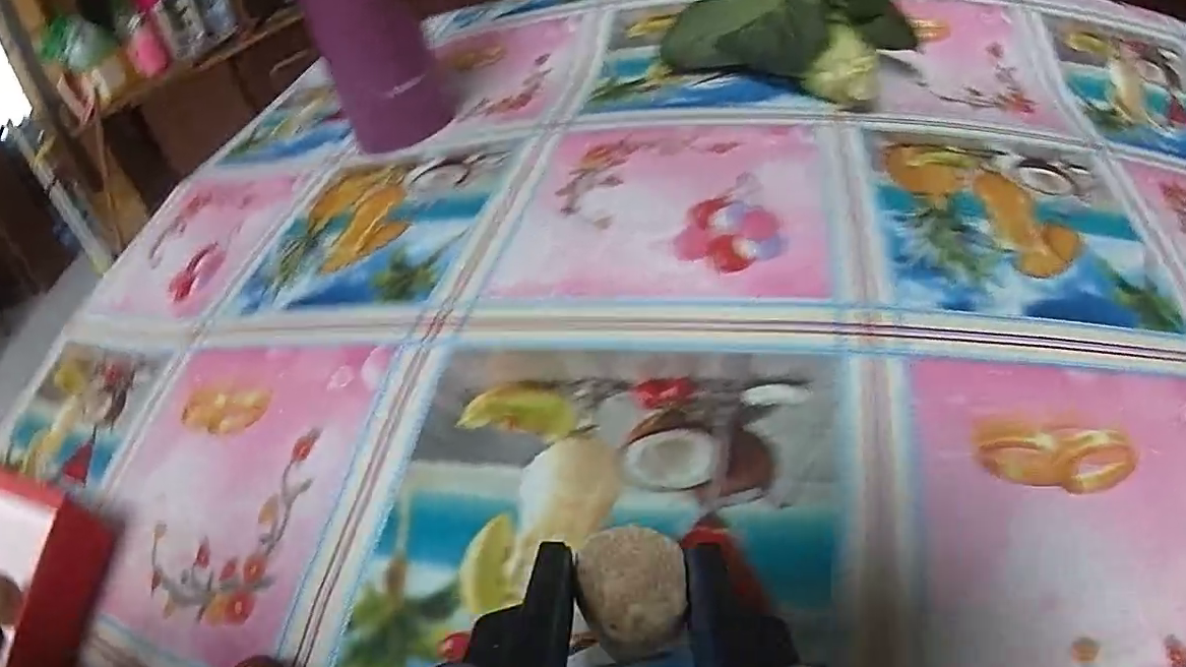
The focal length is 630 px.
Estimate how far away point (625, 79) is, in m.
0.329
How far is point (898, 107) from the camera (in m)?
0.271
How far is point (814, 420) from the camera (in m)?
0.165
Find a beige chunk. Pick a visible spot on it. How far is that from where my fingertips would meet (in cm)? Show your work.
Where the fingertips would meet: pixel (629, 579), depth ≈ 12.9 cm
Beige chunk: pixel (629, 568), depth ≈ 12.3 cm
Ahead = object depth − fingertip depth = 12.3 − 12.9 = -0.6 cm
Right of the fingertips ≈ 0.0 cm
Down from the fingertips ≈ -0.4 cm
Straight-line distance = √(ahead² + right² + down²) = √((-0.6)² + 0.0² + (-0.4)²) = 0.7 cm
